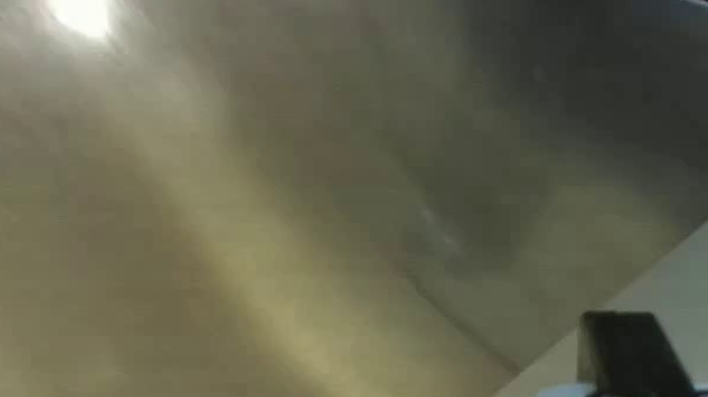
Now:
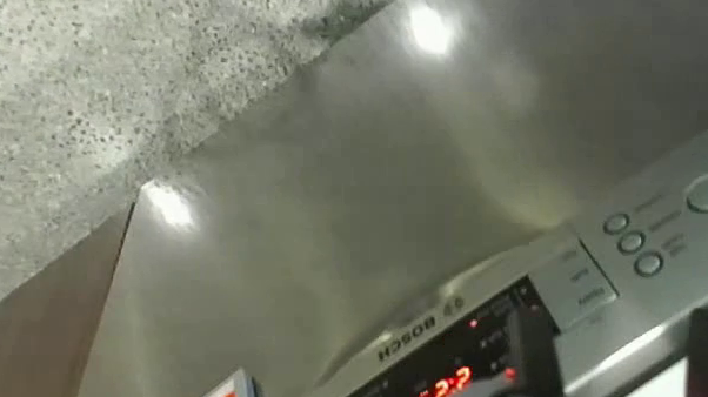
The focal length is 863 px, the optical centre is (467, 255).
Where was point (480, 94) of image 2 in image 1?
[133, 163]
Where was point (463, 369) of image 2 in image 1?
out of view
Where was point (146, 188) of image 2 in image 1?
out of view
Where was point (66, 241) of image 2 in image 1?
out of view
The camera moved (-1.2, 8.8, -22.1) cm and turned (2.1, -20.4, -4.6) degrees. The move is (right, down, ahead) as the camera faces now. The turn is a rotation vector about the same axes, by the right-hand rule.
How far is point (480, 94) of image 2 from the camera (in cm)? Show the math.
Match in image 1: (133, 163)
Lens distortion: small
Corrected for the turn = (133, 163) rotated by (-2.1, 20.4, 4.6) degrees = (462, 187)
Parallax in y = 187 - 94 = 93 px
Pixels from centre = 187 - 255 = -68 px
Depth = (focal length · move down - pixels from centre · move ahead) / parallax = (863 · 8.8 - (-68) · (-22.1)) / 93 = (7594.4 - 1502.8) / 93 = 6091.6 / 93 = 65.5 cm
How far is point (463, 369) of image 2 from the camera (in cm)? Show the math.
Match in image 1: out of view, so can't triangulate
Estimated depth ≈ 38.9 cm
